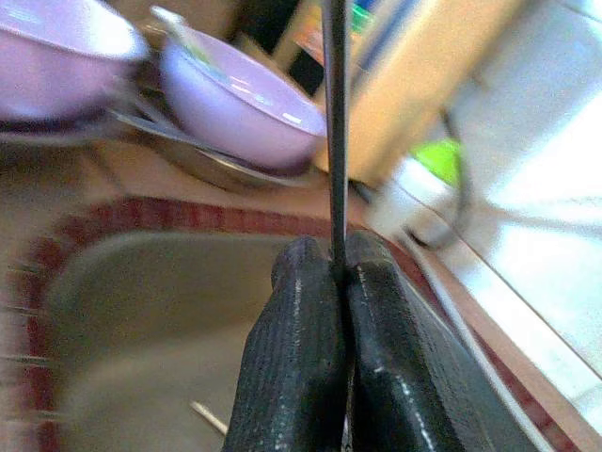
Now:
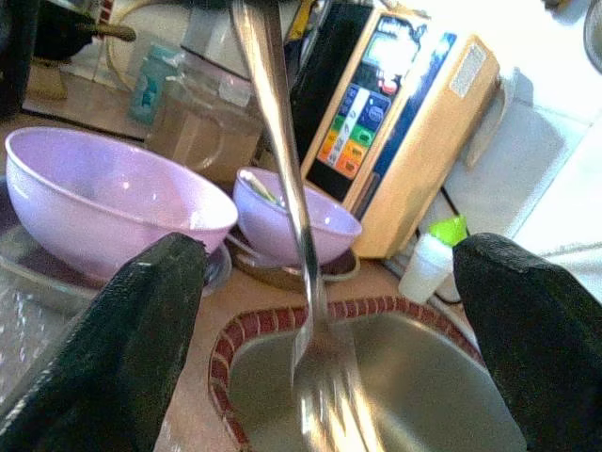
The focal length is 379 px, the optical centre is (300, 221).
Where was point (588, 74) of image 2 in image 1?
out of view
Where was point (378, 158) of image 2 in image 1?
[367, 46]
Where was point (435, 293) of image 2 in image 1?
[408, 229]
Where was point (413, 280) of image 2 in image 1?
[381, 207]
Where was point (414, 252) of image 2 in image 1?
[390, 176]
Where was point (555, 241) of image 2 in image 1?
[562, 192]
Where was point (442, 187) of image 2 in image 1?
[447, 107]
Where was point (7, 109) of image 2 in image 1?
out of view
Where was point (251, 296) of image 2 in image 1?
[154, 180]
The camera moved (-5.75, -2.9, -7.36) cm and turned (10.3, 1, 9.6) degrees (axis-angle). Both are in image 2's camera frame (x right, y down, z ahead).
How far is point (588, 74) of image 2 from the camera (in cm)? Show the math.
Match in image 1: out of view, so can't triangulate
Depth by eye: about 44.8 cm
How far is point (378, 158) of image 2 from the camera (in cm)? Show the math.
Match in image 1: (367, 46)
Lens distortion: small
Corrected for the turn = (367, 46) rotated by (-10.3, -1, -9.6) degrees = (334, 116)
Shift in x = 334 - 378 = -44 px
Pixels from centre = 334 - 300 = 34 px
Depth = (focal length * move right - pixels from centre * move ahead) / shift = (379 * (-5.75) - 34 * (-7.36)) / (-44) = (-2179.25 - (-250.24)) / (-44) = -1929.01 / (-44) = 43.8 cm
